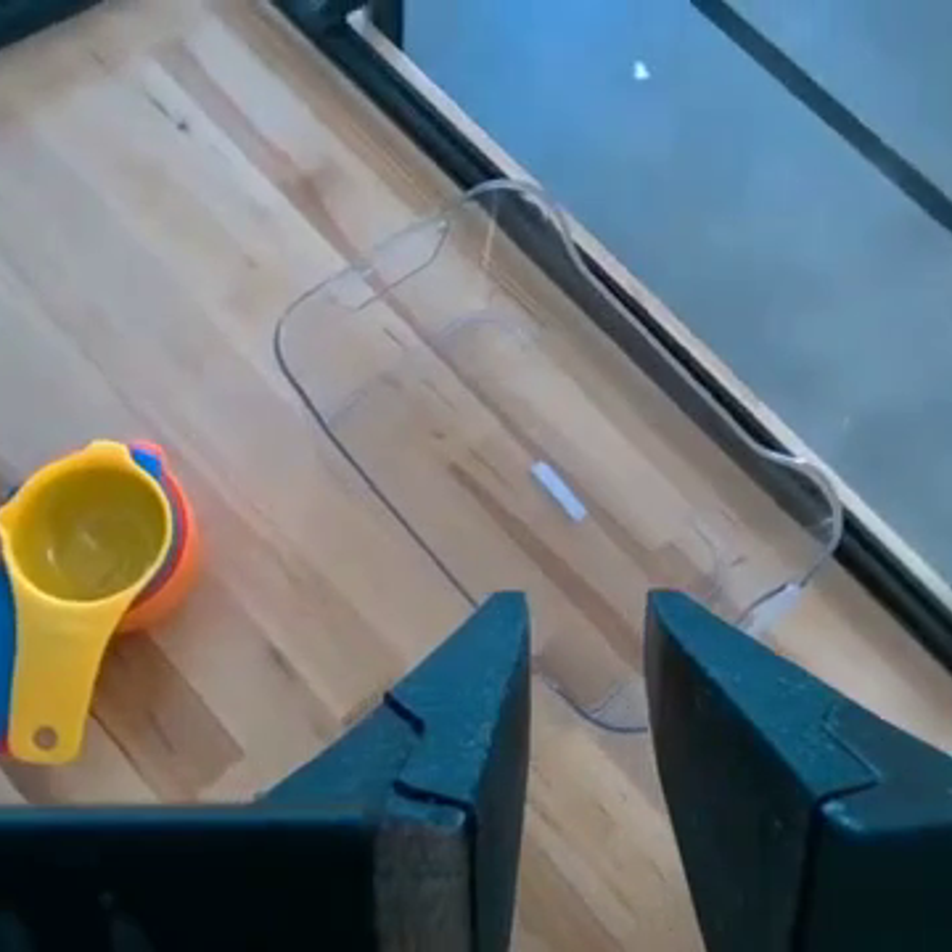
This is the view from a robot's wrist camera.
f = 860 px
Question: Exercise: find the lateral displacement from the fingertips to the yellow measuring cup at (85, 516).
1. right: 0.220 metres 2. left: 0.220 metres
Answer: 2

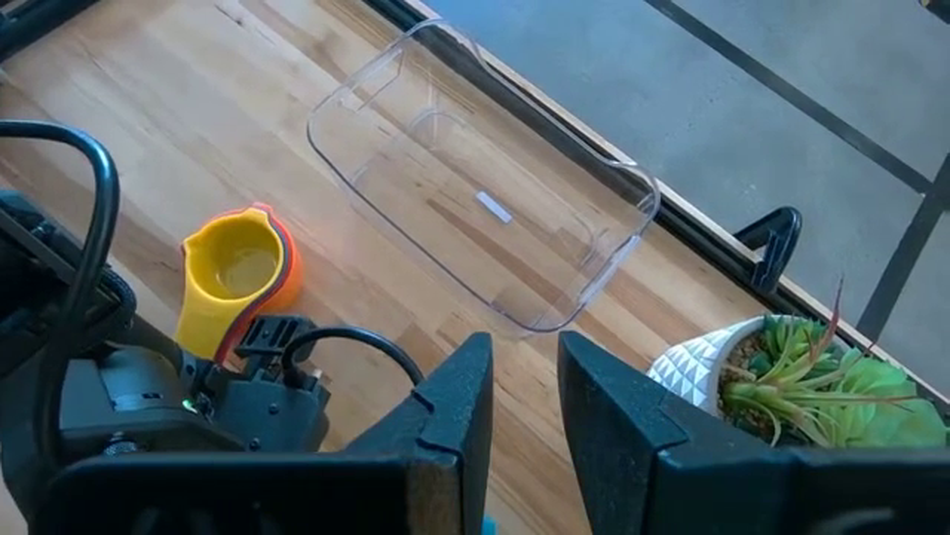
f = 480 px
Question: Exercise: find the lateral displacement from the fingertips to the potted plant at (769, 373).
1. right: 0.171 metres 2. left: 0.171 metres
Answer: 1

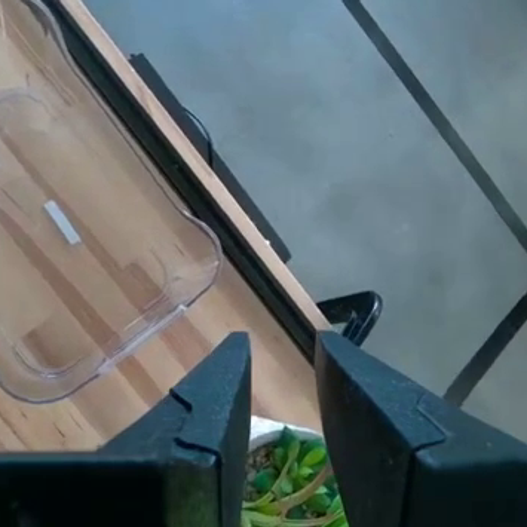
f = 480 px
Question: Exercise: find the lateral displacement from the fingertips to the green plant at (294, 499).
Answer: Right: 0.020 metres.

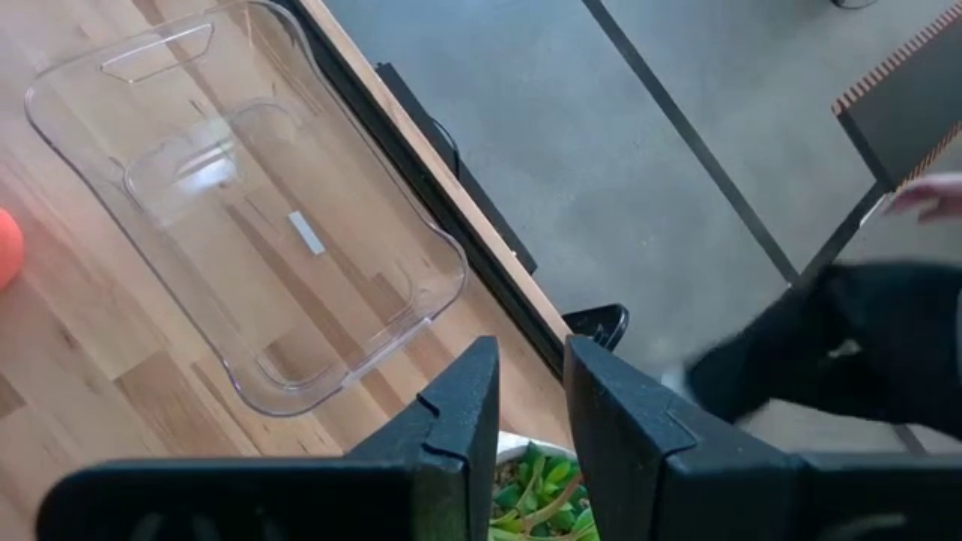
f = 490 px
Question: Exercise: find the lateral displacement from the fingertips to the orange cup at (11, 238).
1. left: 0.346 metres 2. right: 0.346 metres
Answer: 1

